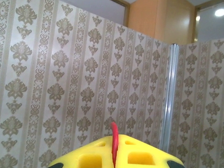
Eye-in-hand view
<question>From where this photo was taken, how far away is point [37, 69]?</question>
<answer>Its depth is about 607 mm.</answer>
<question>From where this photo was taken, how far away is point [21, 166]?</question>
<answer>Its depth is about 590 mm.</answer>
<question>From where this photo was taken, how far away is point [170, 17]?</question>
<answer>Its depth is about 2160 mm.</answer>
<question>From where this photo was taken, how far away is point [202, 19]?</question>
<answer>Its depth is about 2396 mm.</answer>
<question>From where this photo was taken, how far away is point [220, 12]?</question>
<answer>Its depth is about 2211 mm.</answer>
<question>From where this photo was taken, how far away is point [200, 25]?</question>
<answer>Its depth is about 2418 mm.</answer>
